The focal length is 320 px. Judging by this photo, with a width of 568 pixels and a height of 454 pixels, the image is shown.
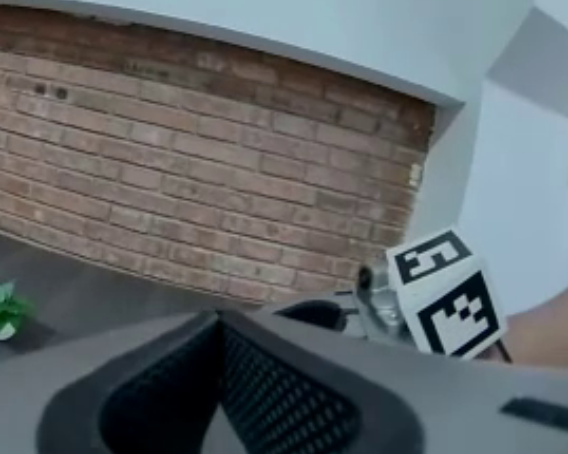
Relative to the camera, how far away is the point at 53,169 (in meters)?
0.719

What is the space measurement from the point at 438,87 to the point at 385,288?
69.2 centimetres

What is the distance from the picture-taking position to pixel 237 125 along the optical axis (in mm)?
795

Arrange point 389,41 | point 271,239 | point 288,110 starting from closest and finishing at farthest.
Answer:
point 389,41
point 288,110
point 271,239

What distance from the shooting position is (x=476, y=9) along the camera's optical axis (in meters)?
0.712

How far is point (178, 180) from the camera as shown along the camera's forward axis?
0.798m

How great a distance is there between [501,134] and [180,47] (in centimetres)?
86.7

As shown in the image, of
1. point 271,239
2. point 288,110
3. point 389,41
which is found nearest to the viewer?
point 389,41

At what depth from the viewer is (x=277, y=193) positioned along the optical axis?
86.2 centimetres

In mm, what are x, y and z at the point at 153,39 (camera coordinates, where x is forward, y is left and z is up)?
(688, 333, 490)

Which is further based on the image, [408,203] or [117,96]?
[408,203]

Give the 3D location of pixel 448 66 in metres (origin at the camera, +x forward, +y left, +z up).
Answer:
(0.739, -0.443, 0.388)

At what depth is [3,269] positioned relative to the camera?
0.585m

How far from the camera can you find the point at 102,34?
65.4 centimetres

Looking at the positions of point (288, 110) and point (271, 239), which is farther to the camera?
point (271, 239)

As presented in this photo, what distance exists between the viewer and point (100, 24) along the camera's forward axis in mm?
644

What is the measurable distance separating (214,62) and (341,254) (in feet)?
2.101

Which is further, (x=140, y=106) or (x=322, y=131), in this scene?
(x=322, y=131)

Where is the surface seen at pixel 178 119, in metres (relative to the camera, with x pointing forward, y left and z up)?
(0.758, 0.270, 0.276)

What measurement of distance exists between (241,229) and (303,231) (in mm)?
169

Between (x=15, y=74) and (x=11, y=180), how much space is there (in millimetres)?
314

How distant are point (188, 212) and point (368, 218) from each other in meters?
0.504

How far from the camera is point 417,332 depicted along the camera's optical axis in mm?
209
